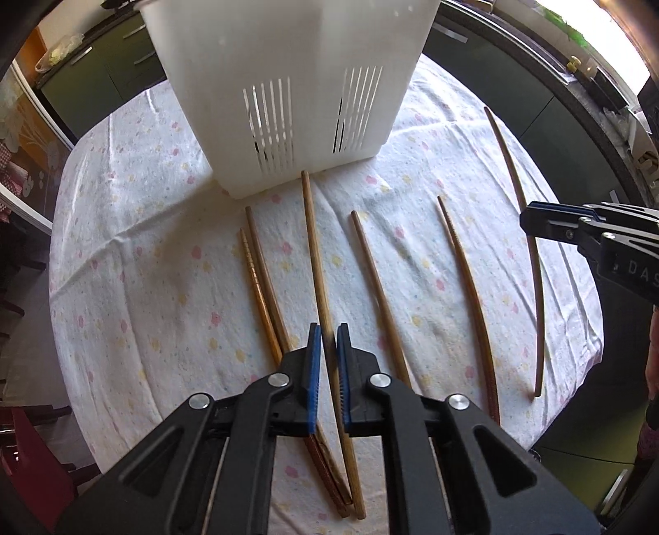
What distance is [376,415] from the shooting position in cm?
6.7

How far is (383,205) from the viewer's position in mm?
184

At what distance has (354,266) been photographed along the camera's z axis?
16.9 centimetres

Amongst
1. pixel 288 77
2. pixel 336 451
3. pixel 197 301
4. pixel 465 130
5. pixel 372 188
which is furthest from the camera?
pixel 465 130

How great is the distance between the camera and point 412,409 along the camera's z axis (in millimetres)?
63

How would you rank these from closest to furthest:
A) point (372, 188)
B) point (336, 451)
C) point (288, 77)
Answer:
point (288, 77) → point (336, 451) → point (372, 188)

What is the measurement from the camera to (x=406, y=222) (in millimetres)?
183

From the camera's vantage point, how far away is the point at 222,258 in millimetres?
164

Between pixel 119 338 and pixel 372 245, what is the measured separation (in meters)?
0.207

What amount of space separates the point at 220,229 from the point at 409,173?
0.156 metres

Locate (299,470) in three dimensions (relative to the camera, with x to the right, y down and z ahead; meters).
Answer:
(-0.018, 0.132, 0.128)

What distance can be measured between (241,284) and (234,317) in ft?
0.073

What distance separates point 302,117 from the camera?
0.408ft

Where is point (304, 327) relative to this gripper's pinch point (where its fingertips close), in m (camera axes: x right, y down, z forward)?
(-0.014, 0.002, 0.026)

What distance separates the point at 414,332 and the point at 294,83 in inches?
6.46

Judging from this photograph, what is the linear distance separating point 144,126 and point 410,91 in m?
0.319

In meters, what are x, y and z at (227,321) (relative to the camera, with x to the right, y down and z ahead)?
(-0.064, 0.033, 0.153)

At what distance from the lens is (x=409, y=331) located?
159 mm

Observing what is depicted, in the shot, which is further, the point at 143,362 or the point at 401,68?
the point at 143,362

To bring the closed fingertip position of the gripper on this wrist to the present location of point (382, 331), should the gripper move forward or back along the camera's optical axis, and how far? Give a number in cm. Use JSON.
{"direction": "forward", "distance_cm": 2.8}

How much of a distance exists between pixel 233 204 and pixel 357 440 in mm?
187

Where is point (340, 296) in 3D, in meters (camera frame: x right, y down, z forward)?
(0.008, 0.017, 0.163)

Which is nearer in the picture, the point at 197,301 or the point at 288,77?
the point at 288,77

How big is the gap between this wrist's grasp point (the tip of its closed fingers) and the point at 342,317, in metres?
0.031

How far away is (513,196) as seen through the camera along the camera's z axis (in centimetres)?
20.2

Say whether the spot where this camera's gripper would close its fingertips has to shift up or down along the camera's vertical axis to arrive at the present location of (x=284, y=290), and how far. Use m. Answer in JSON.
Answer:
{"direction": "up", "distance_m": 0.021}

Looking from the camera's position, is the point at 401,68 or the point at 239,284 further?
the point at 239,284
